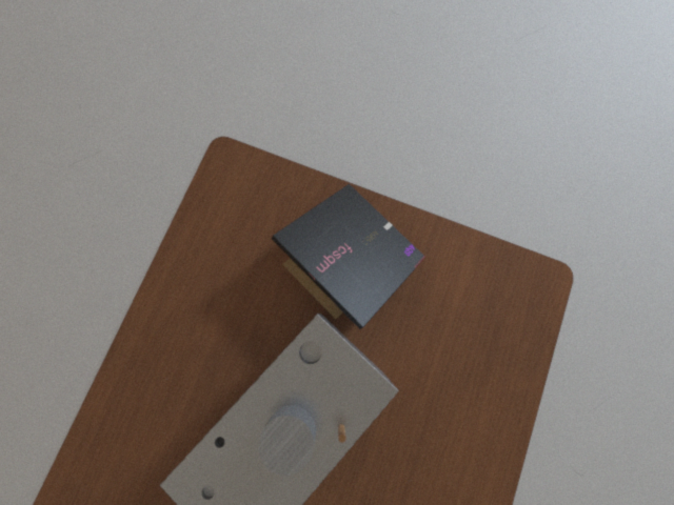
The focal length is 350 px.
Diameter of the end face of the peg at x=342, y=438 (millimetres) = 4
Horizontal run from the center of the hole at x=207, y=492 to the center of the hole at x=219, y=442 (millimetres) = 28
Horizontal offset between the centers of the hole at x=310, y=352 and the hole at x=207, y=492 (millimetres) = 100
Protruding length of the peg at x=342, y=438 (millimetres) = 19
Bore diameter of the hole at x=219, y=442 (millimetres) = 6
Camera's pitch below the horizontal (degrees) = 80
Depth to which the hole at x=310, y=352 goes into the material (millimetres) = 11
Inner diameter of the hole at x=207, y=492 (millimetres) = 8
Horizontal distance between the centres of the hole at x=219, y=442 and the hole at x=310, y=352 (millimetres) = 76
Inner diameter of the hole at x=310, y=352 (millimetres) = 14
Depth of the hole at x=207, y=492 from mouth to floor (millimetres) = 4
